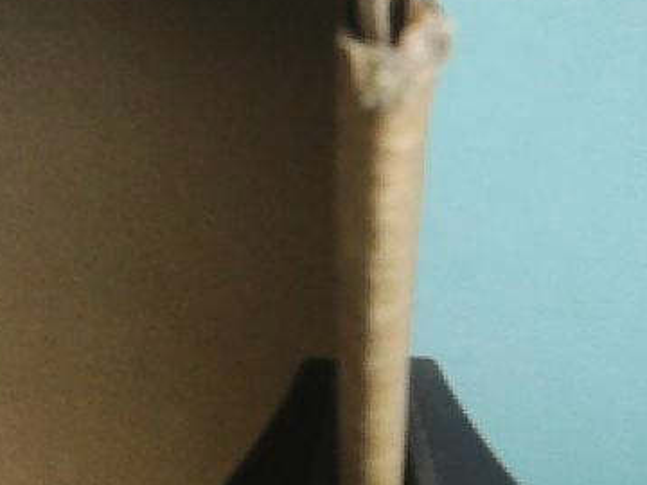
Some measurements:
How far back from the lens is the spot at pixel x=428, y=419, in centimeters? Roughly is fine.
It's about 10 cm away.
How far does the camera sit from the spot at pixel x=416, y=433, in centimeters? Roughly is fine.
It's roughly 10 cm from the lens.
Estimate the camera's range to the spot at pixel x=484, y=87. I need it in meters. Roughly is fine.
It's 0.32 m away.
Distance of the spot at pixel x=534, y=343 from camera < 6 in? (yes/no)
No
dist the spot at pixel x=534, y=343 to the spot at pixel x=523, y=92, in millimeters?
Approximately 91 mm.
